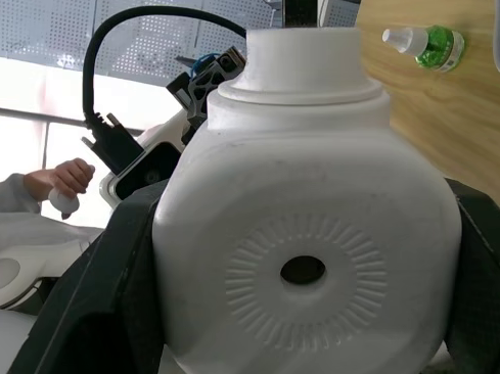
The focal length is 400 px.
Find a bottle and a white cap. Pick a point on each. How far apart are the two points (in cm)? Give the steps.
Bottle: at (437, 47), depth: about 43.1 cm
White cap: at (409, 40), depth: about 42.7 cm
Gap in the image plane: about 3.2 cm
Depth gap = 43.1 - 42.7 = 0.4 cm
Distance = sqrt(gap in the image plane^2 + depth gap^2) = sqrt(3.2^2 + 0.4^2) = 3.2 cm
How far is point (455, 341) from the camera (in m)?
0.07
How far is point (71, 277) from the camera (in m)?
0.06
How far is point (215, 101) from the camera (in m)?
0.08
